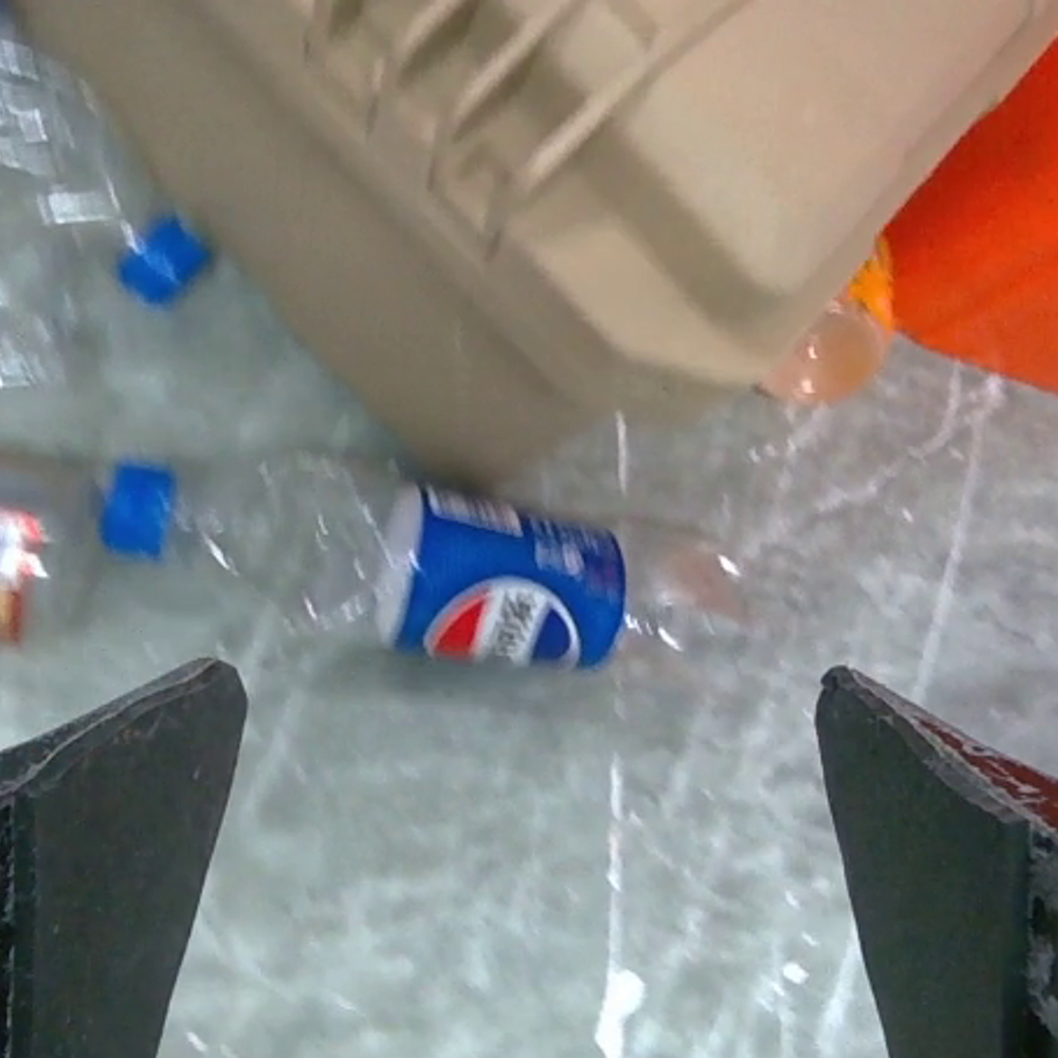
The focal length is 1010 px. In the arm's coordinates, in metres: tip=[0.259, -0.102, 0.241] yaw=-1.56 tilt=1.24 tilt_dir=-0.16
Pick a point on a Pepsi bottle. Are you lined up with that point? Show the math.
Pepsi bottle: pixel (415, 568)
Where the gripper would land if lowered vertically: (262, 796)
Offset right in the picture ≈ 0.032 m
Offset up in the picture ≈ 0.071 m
Picture right, in the arm's axes = (cos(yaw), sin(yaw)) = (cos(-1.56), sin(-1.56)) = (0.011, -1.000)
Picture up, in the arm's axes = (-sin(yaw), cos(yaw)) = (1.000, 0.011)
Move = offset right × picture right + offset up × picture up = 0.032 × (0.011, -1.000) + 0.071 × (1.000, 0.011) = (0.071, -0.031) m
New position = tip + move = (0.259, -0.102) + (0.071, -0.031) = (0.330, -0.133) m
Length of the move = √(0.071² + (-0.031)²) = 0.077 m
Lined up (within 0.02 m)? 0.077 ≥ 0.02, so no
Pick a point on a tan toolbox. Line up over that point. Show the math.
Tan toolbox: pixel (552, 198)
Where the gripper would land if lowered vertically: (262, 796)
Offset right in the picture ≈ 0.018 m
Offset up in the picture ≈ 0.117 m
Picture right, in the arm's axes = (cos(yaw), sin(yaw)) = (cos(-1.56), sin(-1.56)) = (0.011, -1.000)
Picture up, in the arm's axes = (-sin(yaw), cos(yaw)) = (1.000, 0.011)
Move = offset right × picture right + offset up × picture up = 0.018 × (0.011, -1.000) + 0.117 × (1.000, 0.011) = (0.117, -0.017) m
New position = tip + move = (0.259, -0.102) + (0.117, -0.017) = (0.376, -0.119) m
Length of the move = √(0.117² + (-0.017)²) = 0.118 m
Lined up already (within 0.02 m)? 0.118 ≥ 0.02, so no
